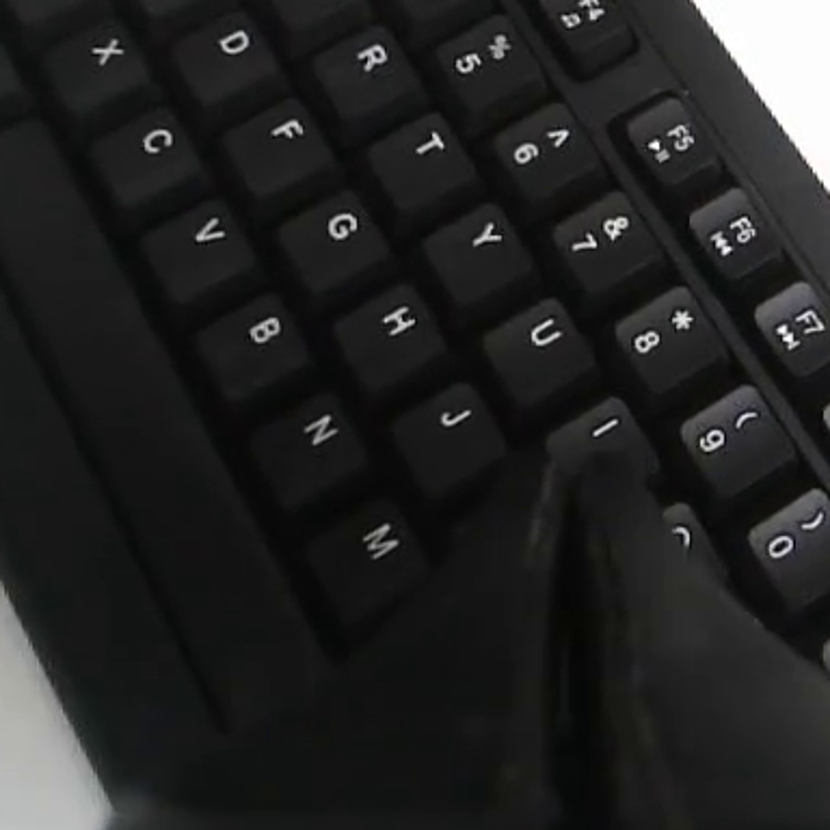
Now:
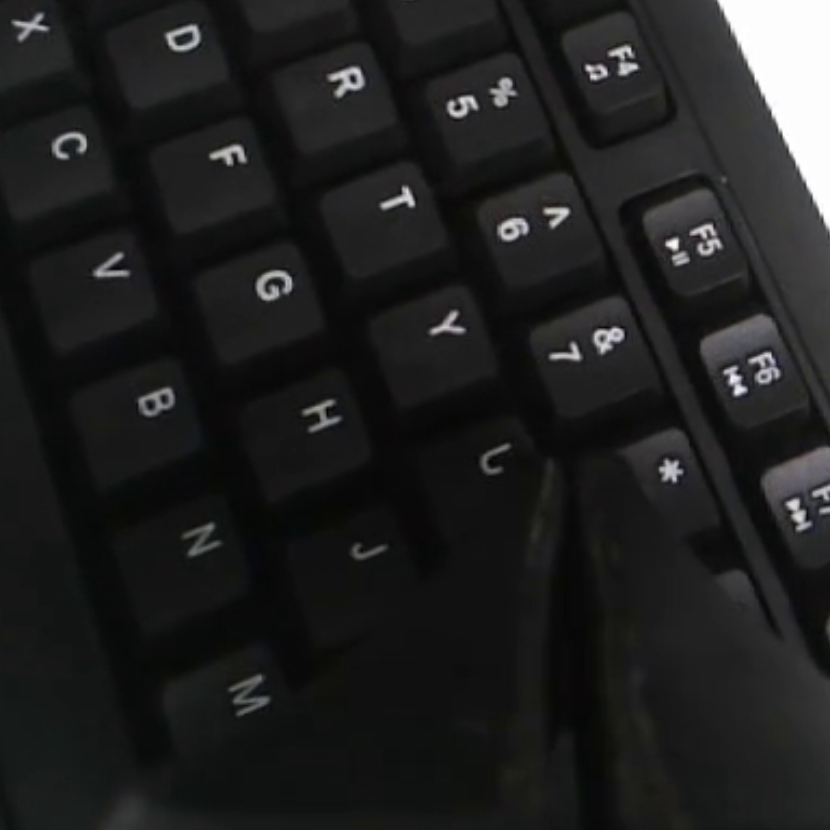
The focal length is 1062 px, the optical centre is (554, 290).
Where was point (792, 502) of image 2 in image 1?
[781, 328]
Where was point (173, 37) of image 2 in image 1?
[227, 43]
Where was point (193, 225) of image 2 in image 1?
[269, 188]
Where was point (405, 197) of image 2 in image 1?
[435, 142]
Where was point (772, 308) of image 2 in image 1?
[741, 181]
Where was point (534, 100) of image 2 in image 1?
[525, 49]
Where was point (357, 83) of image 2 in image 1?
[381, 57]
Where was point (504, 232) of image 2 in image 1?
[519, 156]
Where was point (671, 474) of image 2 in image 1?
[683, 322]
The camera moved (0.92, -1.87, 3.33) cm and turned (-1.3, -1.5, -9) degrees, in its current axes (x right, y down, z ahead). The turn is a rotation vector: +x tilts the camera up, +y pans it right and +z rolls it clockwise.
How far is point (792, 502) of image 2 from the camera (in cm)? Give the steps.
Match in image 1: (781, 328)
Lens distortion: small
With the camera's turn undone = (781, 328) rotated by (1.3, 1.5, 9) degrees = (803, 342)
Disparity in y = 342 - 502 = -160 px
Pixels from centre = 342 - 290 = 52 px
Depth = (focal length * move down - pixels from centre * move ahead) / disparity = (1062 * (-1.87) - 52 * 3.33) / (-160) = (-1985.94 - 173.16) / (-160) = -2159.1 / (-160) = 13.5 cm
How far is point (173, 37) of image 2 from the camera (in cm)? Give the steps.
Match in image 1: (227, 43)
Lens distortion: small
With the camera's turn undone = (227, 43) rotated by (1.3, 1.5, 9) degrees = (300, -27)
Disparity in x = 300 - 173 = 127 px
Pixels from centre = 300 - 554 = -254 px
Depth = (focal length * move right - pixels from centre * move ahead) / disparity = (1062 * 0.92 - (-254) * 3.33) / 127 = (977.04 - (-845.82)) / 127 = 1822.86 / 127 = 14.4 cm
